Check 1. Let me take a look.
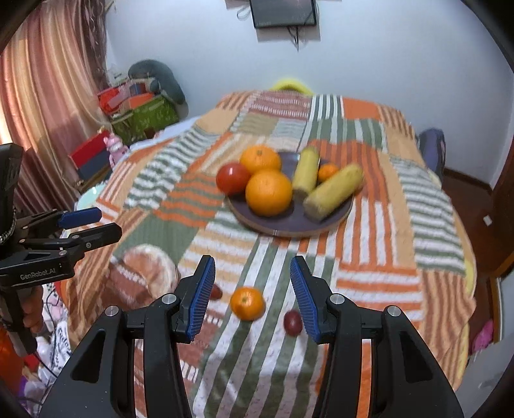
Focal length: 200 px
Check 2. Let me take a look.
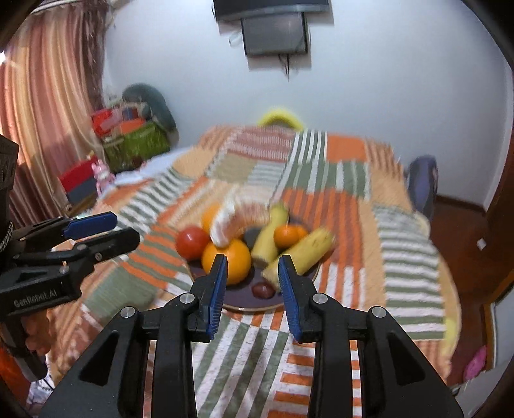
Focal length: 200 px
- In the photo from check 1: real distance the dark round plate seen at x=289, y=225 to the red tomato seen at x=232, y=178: 9.9 centimetres
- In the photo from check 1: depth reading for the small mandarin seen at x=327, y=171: 28.7 centimetres
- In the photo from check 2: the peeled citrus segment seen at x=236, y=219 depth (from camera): 26.3 centimetres
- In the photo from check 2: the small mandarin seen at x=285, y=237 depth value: 25.7 centimetres
